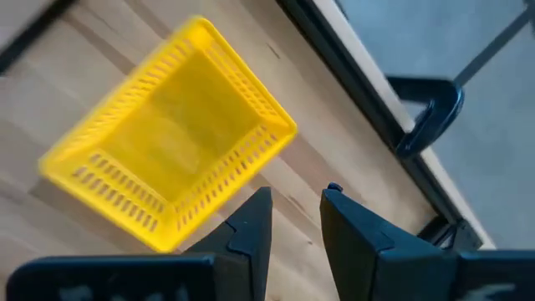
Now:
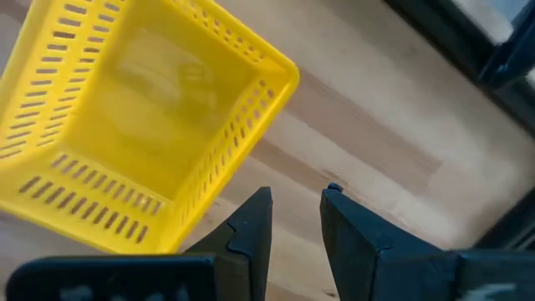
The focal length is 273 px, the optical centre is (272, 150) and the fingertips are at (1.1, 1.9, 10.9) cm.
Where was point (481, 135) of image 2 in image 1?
[393, 187]
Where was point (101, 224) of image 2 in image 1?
[126, 212]
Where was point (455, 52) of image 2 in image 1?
[383, 132]
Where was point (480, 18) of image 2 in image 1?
[397, 115]
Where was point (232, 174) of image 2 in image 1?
[232, 195]
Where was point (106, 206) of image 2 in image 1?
[128, 199]
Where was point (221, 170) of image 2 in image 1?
[225, 189]
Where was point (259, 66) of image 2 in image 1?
[264, 117]
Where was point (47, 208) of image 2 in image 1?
[91, 192]
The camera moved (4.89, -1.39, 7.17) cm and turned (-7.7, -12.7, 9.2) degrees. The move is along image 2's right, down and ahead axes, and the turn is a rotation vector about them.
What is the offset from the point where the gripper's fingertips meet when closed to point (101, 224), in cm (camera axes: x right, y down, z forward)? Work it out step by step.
Match in image 1: (126, 212)
Lens distortion: small
With the camera's turn undone = (126, 212) rotated by (7.7, 12.7, -9.2) degrees = (206, 186)
Disparity in x = 206 - 101 = 105 px
Pixels from centre = 206 - 272 = -66 px
Depth = (focal length · move right - pixels from centre · move ahead) / disparity = (273 · 4.89 - (-66) · 7.17) / 105 = (1334.97 - (-473.22)) / 105 = 1808.19 / 105 = 17.2 cm
Right of the camera ≈ -11.0 cm
Down from the camera ≈ 4.7 cm
From the fingertips = (right, down, depth) - fingertips = (-11.0, 4.7, 17.2) - (1.1, 1.9, 10.9) = (-12.1, 2.8, 6.3) cm
Between the fingers? no
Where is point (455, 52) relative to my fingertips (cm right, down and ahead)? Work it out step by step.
Match in image 1: (383, 132)
Lens distortion: small, but there's too little parallax to triangulate reliably
Depth by eye ≈ 19.1 cm
Right of the camera ≈ 13.0 cm
Down from the camera ≈ -7.0 cm
From the fingertips = (right, down, depth) - fingertips = (13.0, -7.0, 19.1) - (1.1, 1.9, 10.9) = (11.9, -8.9, 8.2) cm
Between the fingers? no
